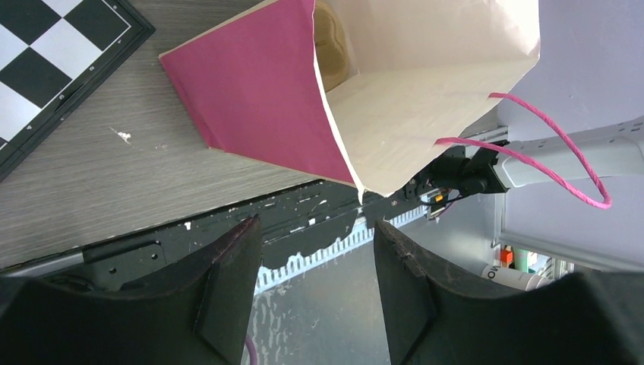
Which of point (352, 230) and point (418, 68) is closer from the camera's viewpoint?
point (418, 68)

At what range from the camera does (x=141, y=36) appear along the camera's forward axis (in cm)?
31.0

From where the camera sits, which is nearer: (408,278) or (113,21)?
(408,278)

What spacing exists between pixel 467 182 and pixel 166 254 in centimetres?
47.0

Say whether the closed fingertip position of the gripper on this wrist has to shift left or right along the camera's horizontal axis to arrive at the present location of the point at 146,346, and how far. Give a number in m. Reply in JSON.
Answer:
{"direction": "left", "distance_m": 0.028}

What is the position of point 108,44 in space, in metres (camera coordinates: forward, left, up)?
(0.295, 0.193, 0.127)

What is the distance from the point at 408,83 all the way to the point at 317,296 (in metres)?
0.346

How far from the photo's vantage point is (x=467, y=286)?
0.232ft

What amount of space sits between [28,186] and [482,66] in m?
0.425

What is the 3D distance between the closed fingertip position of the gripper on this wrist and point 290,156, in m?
0.085

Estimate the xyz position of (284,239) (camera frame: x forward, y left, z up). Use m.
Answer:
(0.462, 0.052, -0.076)

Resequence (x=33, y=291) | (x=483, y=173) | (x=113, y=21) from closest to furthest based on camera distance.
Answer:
1. (x=33, y=291)
2. (x=113, y=21)
3. (x=483, y=173)

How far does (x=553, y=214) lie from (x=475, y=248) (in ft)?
0.642

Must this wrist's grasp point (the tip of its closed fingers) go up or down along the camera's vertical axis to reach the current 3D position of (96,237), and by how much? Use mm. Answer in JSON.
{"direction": "down", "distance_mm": 36}

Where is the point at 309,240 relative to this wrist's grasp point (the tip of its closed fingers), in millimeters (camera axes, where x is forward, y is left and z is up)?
(340, 16, -65)

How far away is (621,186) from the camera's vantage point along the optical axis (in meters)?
0.665

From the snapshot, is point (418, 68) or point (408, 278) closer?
point (408, 278)

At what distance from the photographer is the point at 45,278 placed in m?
0.303

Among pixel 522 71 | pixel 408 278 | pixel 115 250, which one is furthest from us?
pixel 115 250

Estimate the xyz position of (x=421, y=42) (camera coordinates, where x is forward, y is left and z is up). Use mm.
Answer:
(342, -105, 148)

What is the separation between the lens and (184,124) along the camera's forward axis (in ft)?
1.192

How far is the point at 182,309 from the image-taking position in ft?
0.212

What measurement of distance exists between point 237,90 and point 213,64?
0.031 meters

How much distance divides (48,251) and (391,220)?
48.2 centimetres

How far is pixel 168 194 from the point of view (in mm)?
364

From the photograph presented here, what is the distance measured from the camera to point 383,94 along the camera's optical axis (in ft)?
1.098

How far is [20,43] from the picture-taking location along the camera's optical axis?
0.260 metres
